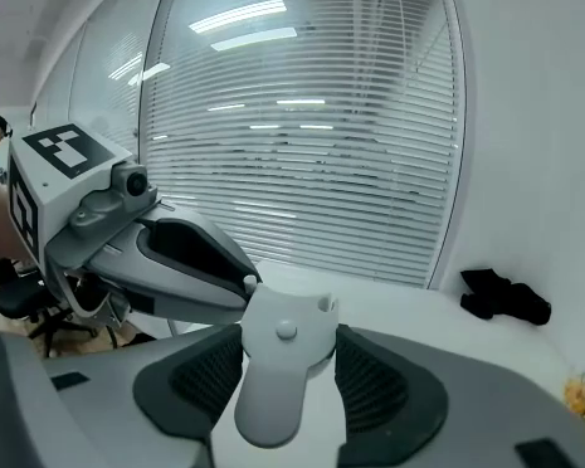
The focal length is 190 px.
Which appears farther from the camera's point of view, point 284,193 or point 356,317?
point 284,193

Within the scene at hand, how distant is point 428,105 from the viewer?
0.384 m

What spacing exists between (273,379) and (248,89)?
0.632 metres

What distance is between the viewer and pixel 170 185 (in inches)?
24.68

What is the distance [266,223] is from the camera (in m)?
0.568

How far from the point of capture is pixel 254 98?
0.469 meters

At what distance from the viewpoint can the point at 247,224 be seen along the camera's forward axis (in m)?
0.586

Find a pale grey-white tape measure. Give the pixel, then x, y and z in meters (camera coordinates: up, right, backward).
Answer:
(277, 367), at (-0.063, -0.007, -0.079)

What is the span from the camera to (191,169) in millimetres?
586

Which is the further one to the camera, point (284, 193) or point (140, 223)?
point (284, 193)

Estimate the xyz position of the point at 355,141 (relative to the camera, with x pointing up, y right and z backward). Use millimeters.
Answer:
(240, 164, -453)

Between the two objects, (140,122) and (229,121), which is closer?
(229,121)

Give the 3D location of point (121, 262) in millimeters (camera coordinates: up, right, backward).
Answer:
(-17, -98, -86)

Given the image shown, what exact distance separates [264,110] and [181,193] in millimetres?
409

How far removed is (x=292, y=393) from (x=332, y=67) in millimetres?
620

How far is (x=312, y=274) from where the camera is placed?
516 millimetres

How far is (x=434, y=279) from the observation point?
0.457m

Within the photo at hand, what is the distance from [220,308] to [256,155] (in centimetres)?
50.4
